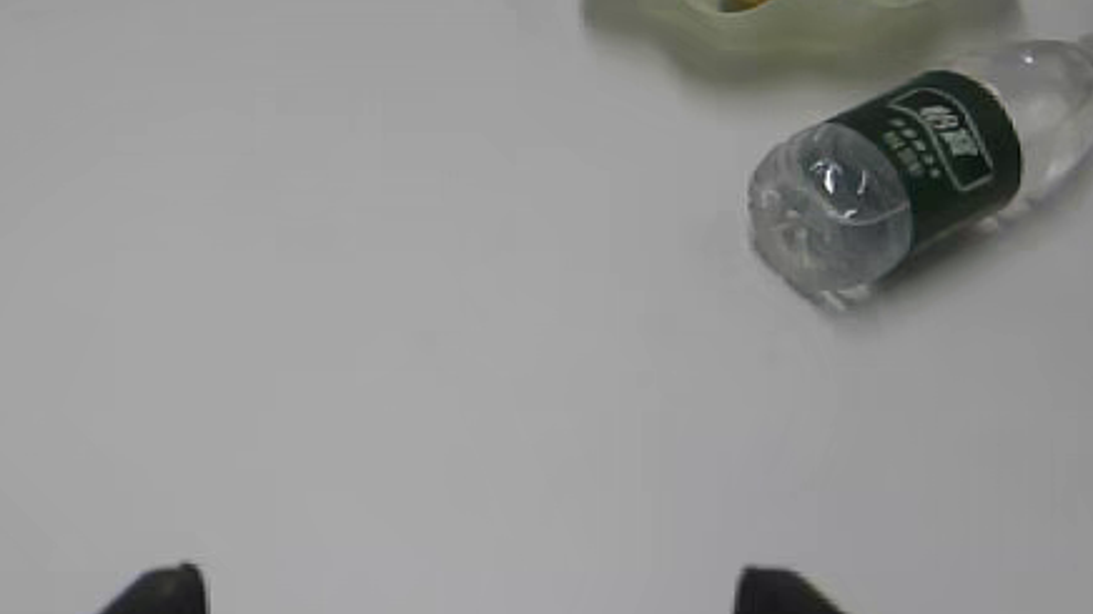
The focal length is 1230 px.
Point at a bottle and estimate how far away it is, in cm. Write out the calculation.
Position in the image: (968, 144)
Opposite edges: (920, 76), (988, 213)
Size in the image = √((988 − 920)² + (213 − 76)²) = 153 px
Real size ≈ 5.4 cm
Distance = focal length × real size ÷ size in the image = 1230 × 5.4 ÷ 153 = 43.4 cm
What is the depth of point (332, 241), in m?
0.484
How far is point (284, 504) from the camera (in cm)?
40.3
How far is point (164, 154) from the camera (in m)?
0.526
